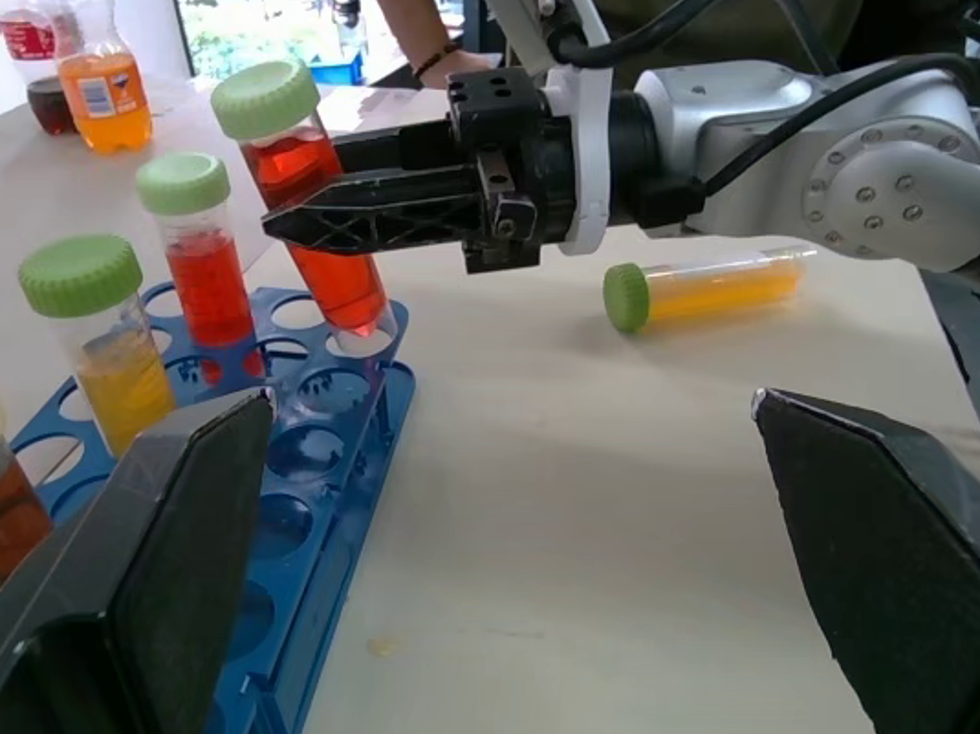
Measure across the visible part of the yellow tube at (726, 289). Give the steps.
Actual span ≈ 11.1 cm
Endpoints: (605, 300), (797, 284)
Span in pixels = √((797 - 605)² + (300 - 284)²) = 193 px
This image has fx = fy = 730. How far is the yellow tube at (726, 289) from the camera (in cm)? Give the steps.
Distance = focal length × actual span / span in pixels = 730 × 11.1 / 193 = 42.0 cm
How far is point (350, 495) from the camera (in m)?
0.28
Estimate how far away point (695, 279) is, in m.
0.39
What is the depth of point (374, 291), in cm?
28.6
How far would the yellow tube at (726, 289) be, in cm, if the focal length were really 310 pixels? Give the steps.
Distance = focal length × actual span / span in pixels = 310 × 11.1 / 193 = 17.8 cm
